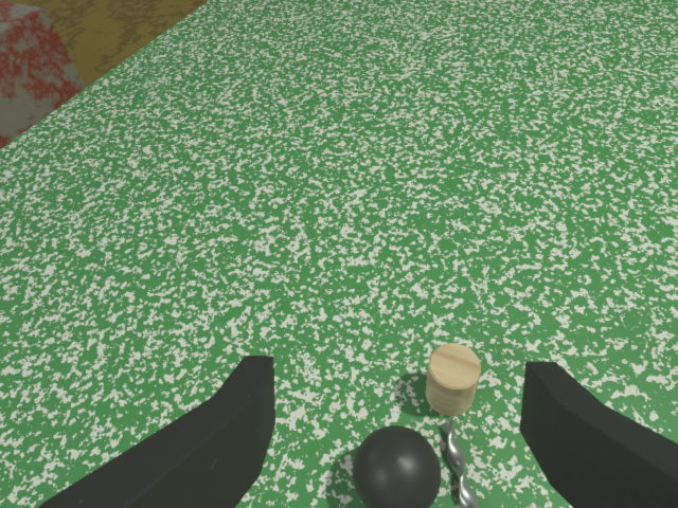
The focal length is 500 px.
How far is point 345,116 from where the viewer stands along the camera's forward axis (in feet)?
1.448

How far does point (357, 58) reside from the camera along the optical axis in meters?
0.505

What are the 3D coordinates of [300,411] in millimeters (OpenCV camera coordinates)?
(-21, 85, 270)

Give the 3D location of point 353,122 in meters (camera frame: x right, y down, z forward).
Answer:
(0.012, -0.115, 0.435)

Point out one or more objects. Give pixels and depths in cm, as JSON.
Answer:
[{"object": "ball", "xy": [396, 469], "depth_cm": 20.8}, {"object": "cylinder", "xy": [452, 379], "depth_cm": 23.9}]

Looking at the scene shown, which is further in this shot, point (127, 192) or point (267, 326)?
point (127, 192)

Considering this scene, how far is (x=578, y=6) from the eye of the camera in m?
0.536

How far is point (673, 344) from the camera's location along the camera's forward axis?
27.6 cm

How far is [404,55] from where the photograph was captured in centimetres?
50.1

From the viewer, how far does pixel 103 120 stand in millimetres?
471

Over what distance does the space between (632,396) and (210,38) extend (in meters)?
0.527

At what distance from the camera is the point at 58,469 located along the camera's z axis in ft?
0.853

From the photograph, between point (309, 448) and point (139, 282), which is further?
point (139, 282)

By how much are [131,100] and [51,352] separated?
0.281m

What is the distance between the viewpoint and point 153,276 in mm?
340

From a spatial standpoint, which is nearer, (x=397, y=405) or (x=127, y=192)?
(x=397, y=405)

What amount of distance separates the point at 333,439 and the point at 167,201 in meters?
0.229

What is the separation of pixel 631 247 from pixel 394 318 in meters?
0.162
